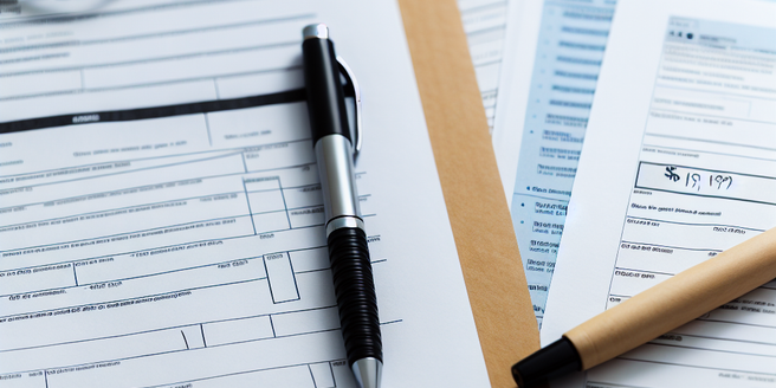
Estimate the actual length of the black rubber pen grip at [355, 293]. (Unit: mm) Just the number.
37
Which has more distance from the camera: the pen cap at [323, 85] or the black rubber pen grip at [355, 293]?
pen cap
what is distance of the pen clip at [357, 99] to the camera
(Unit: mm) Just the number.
264
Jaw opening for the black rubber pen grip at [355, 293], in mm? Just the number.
11
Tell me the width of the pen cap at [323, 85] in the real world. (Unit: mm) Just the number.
11
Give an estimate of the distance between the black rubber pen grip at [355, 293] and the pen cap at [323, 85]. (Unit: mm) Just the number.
74
